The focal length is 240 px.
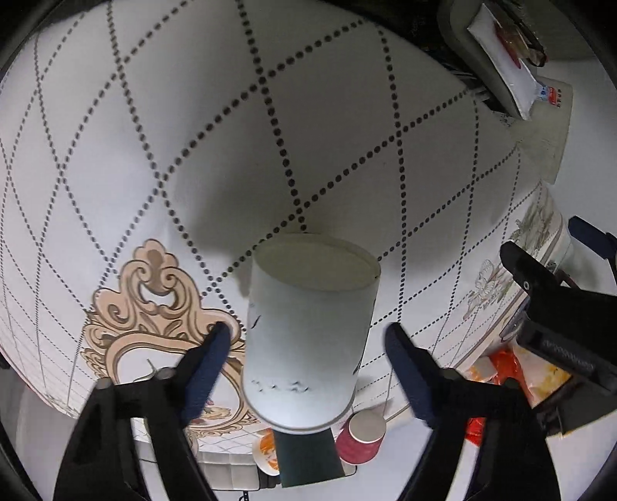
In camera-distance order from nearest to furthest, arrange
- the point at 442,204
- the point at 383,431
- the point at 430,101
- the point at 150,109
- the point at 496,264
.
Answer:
the point at 150,109, the point at 430,101, the point at 442,204, the point at 496,264, the point at 383,431

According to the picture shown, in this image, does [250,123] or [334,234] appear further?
[334,234]

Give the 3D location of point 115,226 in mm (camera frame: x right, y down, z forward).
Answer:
(-112, -21, 104)

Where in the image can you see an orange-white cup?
[266,451]

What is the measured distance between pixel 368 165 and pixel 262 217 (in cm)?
6.4

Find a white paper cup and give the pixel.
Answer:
(309,332)

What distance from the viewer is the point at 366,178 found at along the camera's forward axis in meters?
0.121

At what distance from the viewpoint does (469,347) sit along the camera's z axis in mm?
294

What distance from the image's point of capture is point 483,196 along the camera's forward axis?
5.55 inches

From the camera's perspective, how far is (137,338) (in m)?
0.156

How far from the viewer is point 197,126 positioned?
0.090 meters

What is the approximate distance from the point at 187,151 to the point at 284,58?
0.064 meters

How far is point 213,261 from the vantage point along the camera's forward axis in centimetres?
13.2

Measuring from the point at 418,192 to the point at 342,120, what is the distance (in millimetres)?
65

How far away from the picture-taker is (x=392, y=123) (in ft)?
0.343

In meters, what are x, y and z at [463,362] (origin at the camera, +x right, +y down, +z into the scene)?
(0.256, 0.163, 0.300)

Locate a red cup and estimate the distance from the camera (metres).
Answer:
(361, 439), 0.243 metres

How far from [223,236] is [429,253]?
14.3cm

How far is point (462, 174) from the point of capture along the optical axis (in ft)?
0.421

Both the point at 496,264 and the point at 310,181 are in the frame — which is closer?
the point at 310,181

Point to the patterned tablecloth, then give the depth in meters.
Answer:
(270, 116), 0.095 meters
